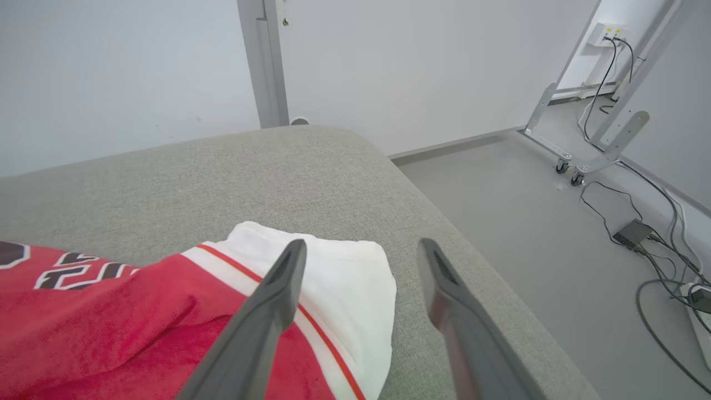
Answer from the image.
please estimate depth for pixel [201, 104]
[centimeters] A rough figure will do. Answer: approximately 46 cm
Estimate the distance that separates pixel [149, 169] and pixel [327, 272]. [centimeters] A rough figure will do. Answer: approximately 25 cm
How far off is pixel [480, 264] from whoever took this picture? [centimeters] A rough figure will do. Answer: approximately 26 cm
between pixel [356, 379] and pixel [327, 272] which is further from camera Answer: pixel [327, 272]
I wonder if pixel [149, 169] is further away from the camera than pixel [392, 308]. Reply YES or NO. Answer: YES
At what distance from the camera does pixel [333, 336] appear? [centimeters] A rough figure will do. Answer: approximately 17 cm
